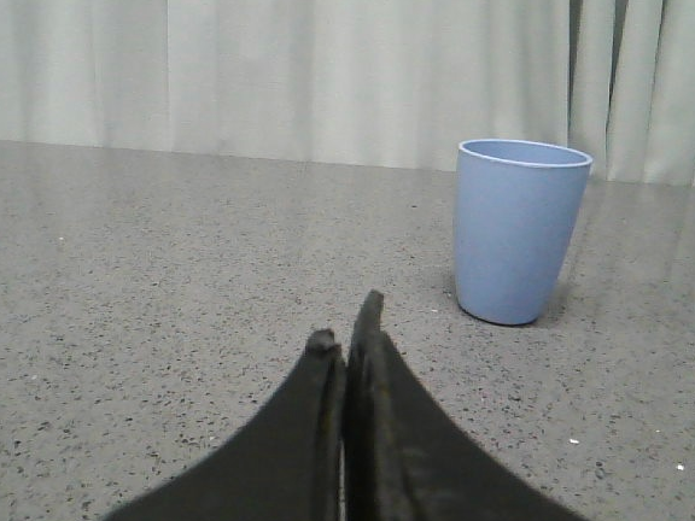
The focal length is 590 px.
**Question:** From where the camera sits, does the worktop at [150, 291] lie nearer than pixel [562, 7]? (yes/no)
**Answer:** Yes.

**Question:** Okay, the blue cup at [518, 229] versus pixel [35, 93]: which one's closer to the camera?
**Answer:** That's the blue cup at [518, 229].

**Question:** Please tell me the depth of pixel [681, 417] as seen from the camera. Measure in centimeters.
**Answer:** It's roughly 29.2cm from the lens.

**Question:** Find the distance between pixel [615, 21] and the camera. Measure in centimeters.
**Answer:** About 72.7cm from the camera.

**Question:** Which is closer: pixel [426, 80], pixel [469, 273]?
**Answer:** Pixel [469, 273] is closer.

